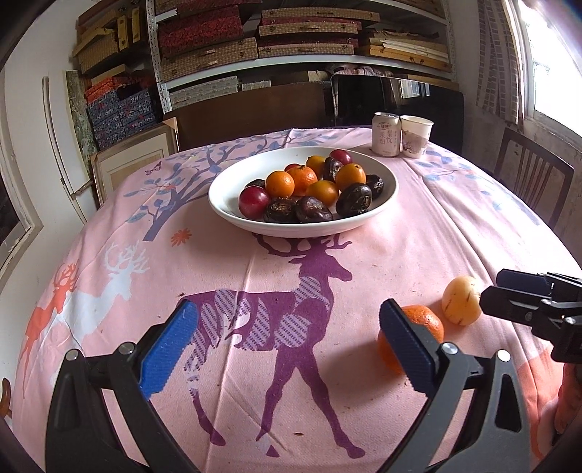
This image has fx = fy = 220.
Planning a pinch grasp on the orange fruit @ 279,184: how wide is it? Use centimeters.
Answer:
3.4 centimeters
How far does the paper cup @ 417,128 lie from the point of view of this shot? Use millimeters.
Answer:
354 millimeters
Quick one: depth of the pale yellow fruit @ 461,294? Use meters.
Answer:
0.129 meters
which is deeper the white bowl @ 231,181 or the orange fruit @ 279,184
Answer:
the white bowl
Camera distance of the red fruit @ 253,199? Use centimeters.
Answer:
24.5 centimeters
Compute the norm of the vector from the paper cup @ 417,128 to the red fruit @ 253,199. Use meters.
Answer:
0.364 meters
